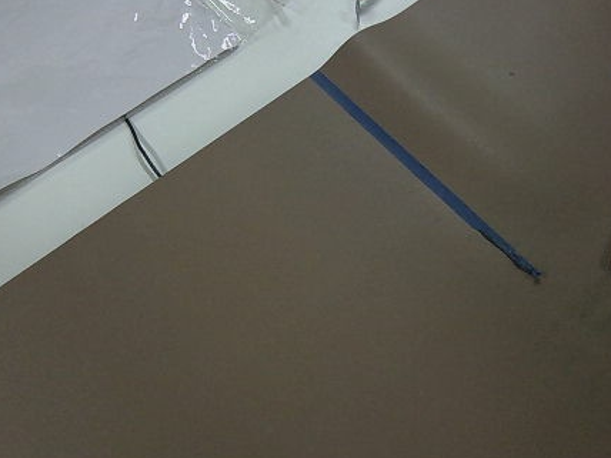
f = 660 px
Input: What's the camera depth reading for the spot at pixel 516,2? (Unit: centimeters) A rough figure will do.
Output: about 57cm
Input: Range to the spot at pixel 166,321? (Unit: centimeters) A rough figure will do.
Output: about 48cm
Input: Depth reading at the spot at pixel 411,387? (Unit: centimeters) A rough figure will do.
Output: about 44cm
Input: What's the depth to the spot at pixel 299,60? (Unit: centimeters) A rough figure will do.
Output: about 71cm
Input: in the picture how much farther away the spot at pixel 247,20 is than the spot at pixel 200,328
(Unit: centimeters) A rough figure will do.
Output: about 27cm
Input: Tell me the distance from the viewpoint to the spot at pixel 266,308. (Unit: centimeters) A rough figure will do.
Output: about 48cm
